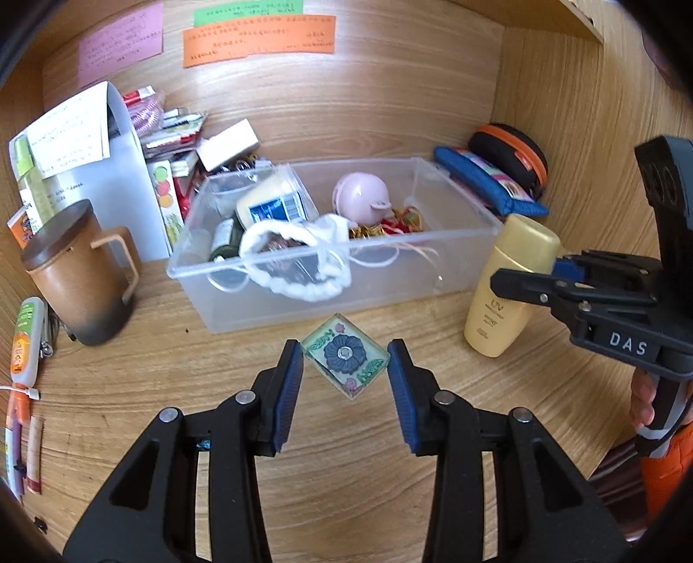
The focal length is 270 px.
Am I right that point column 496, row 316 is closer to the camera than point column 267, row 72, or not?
yes
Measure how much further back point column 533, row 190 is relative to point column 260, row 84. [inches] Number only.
1.7
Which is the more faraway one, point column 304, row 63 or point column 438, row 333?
point column 304, row 63
